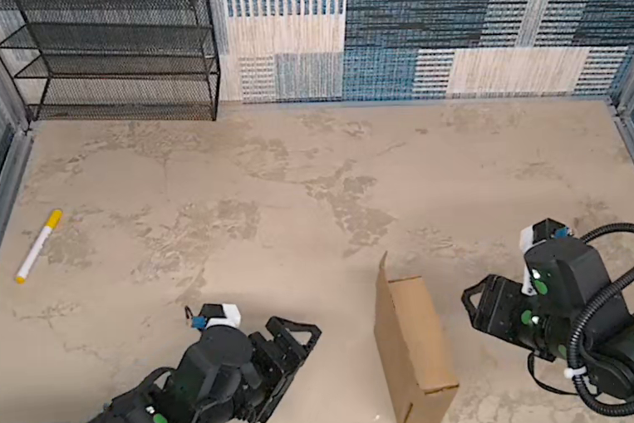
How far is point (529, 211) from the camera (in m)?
1.09
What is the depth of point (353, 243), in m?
1.04
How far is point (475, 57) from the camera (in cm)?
122.5
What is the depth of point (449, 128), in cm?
121.3
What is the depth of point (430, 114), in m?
1.24
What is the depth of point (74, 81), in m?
1.21
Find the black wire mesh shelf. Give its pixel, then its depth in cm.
(92, 25), 112.6 cm
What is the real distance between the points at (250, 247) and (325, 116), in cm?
32.5
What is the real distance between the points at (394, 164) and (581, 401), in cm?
63.9
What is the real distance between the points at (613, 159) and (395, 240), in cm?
45.3
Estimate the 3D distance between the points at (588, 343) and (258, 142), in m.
0.72
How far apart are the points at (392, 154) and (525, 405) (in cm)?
48.1
